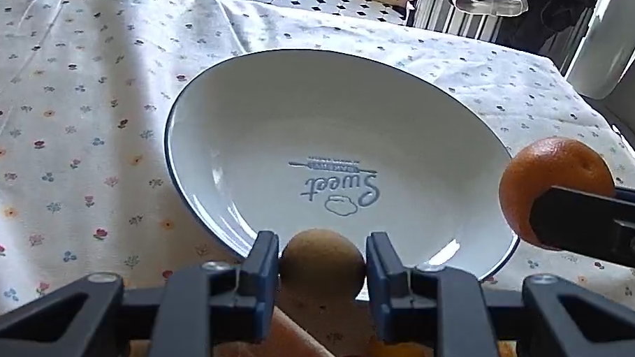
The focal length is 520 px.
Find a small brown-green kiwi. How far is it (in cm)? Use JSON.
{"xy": [320, 261], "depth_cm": 13.4}
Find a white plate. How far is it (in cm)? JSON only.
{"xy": [286, 142], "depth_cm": 32.7}
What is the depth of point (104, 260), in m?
0.232
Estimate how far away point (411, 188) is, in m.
0.319
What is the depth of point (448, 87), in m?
0.449
